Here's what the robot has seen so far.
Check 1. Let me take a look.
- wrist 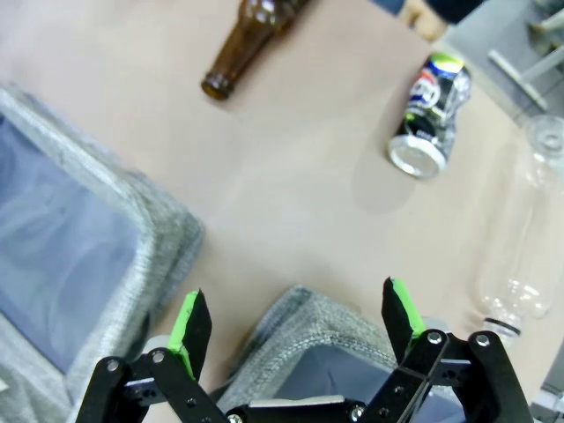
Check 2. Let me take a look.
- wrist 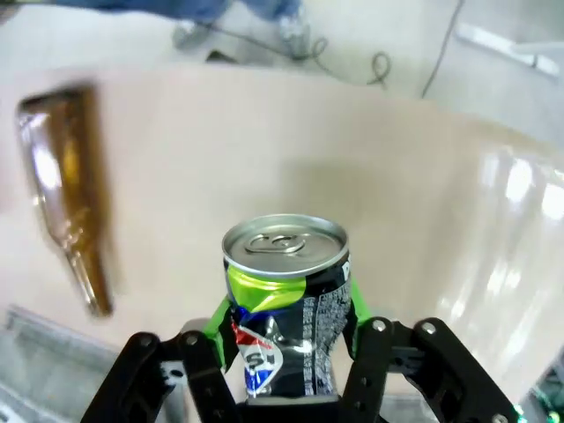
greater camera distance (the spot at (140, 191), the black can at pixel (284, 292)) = The spot at (140, 191)
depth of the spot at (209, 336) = 10.5 centimeters
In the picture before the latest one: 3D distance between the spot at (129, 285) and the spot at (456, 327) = 24.7 centimeters
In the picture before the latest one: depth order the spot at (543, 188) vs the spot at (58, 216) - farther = The spot at (543, 188)
